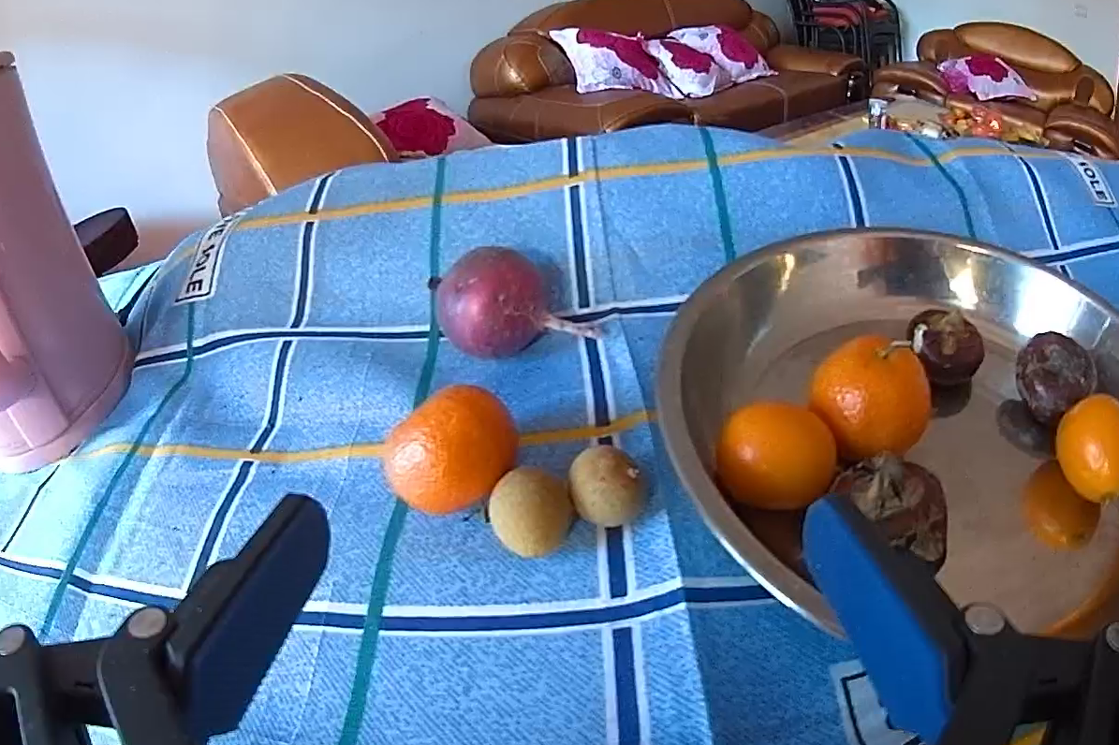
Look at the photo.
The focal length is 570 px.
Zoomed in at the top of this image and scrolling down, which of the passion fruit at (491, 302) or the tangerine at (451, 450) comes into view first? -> The passion fruit
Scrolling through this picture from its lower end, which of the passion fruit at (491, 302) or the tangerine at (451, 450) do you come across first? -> The tangerine
